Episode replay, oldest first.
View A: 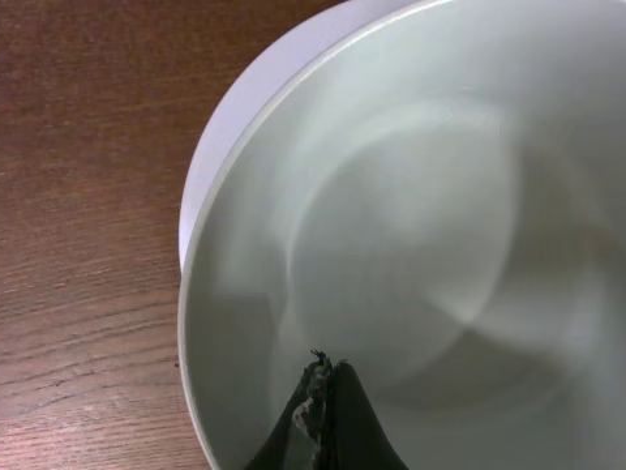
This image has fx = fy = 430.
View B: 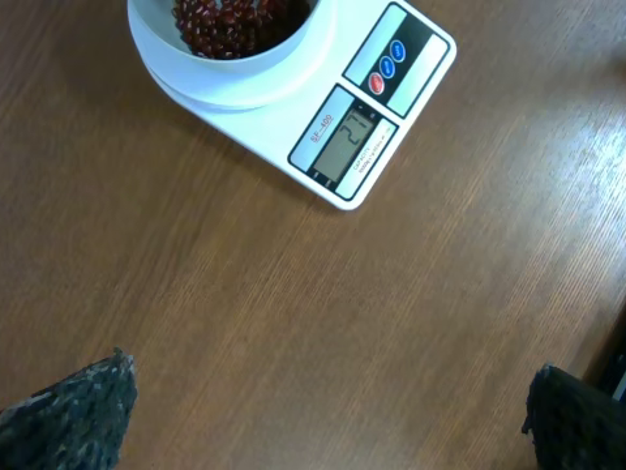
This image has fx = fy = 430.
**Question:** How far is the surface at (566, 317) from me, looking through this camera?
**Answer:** about 31.2 cm

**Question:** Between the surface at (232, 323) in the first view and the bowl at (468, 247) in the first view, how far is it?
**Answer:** about 6.6 cm

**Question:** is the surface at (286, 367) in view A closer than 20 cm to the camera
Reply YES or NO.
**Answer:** YES

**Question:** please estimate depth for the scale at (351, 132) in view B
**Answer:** about 30.7 cm

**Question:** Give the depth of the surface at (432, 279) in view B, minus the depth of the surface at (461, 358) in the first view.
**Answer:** 20.1 cm

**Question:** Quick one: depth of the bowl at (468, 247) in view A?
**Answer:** about 11.4 cm

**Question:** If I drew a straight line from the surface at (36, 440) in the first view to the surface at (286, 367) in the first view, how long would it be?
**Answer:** about 13.2 cm

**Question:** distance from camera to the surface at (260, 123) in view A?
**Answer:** about 6.7 cm

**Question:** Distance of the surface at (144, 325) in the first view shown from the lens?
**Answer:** about 16.6 cm

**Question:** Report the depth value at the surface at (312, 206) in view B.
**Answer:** about 32.4 cm

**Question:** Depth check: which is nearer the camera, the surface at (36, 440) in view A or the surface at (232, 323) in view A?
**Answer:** the surface at (232, 323) in view A

